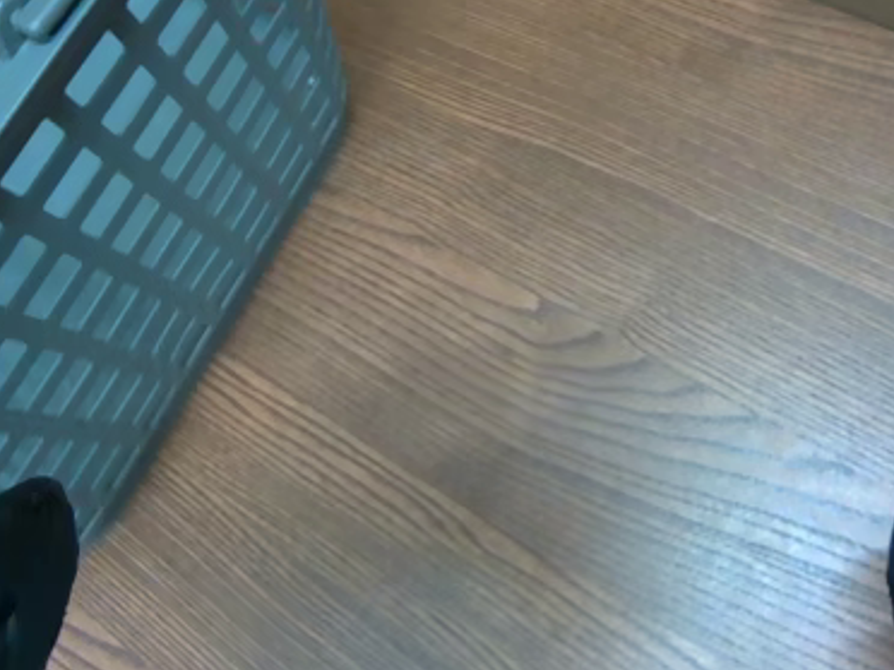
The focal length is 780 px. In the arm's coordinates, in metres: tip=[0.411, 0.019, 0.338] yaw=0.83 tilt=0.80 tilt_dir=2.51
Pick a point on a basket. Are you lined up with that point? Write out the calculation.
Basket: at (20, 75)
Going straight down, the gripper lands at: (532, 526)
Gap right in the picture ≈ -0.138 m
Gap up in the picture ≈ 0.119 m
Picture right, in the arm's axes = (cos(yaw), sin(yaw)) = (cos(0.83), sin(0.83)) = (0.675, 0.738)
Picture up, in the arm's axes = (-sin(yaw), cos(yaw)) = (-0.738, 0.675)
Move = gap right × picture right + gap up × picture up = -0.138 × (0.675, 0.738) + 0.119 × (-0.738, 0.675) = (-0.181, -0.022) m
Goal = tip + move = (0.411, 0.019) + (-0.181, -0.022) = (0.230, -0.003) m
Distance to move = √((-0.181)² + (-0.022)²) = 0.182 m
Lined up (within 0.02 m)? 0.182 ≥ 0.02, so no
